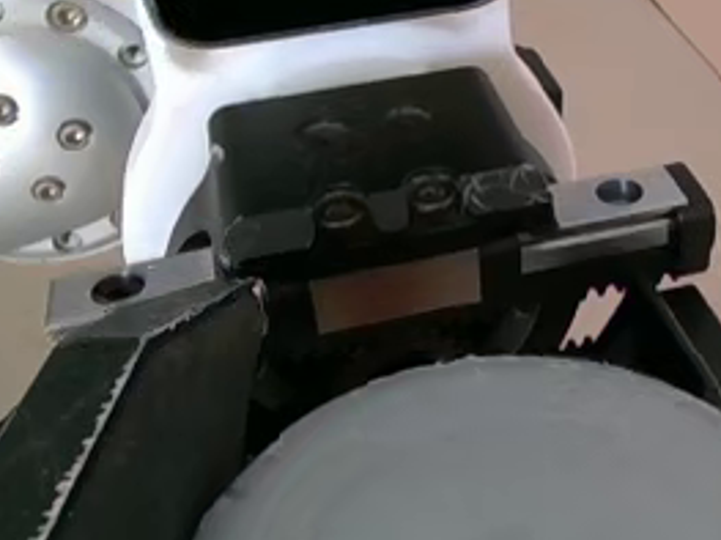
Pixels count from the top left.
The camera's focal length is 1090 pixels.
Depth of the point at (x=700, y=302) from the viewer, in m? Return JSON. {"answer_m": 0.128}
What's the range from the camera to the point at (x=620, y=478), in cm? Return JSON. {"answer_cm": 8.6}
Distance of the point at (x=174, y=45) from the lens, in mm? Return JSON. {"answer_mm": 128}
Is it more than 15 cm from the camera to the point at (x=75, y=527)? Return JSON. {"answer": false}
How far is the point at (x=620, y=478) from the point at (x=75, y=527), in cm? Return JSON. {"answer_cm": 4.3}
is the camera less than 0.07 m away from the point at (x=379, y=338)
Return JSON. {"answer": false}
